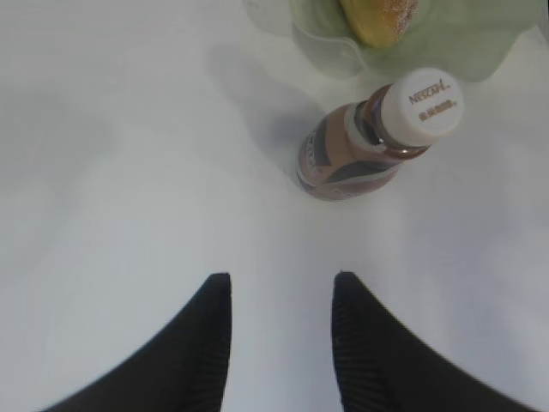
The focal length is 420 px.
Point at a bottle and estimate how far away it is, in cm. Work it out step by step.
Pixel: (355, 150)
Edges: (363, 101), (397, 170)
Span in pixels = sqrt((397 - 363)^2 + (170 - 101)^2) = 77 px
Physical span: about 4.3 cm
Distance from the camera = focal length * physical span / span in pixels = 420 * 4.3 / 77 = 23.5 cm
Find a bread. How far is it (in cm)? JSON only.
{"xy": [378, 21], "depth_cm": 31.3}
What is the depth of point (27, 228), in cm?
30.5
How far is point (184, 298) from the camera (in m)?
0.316
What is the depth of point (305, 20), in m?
0.346
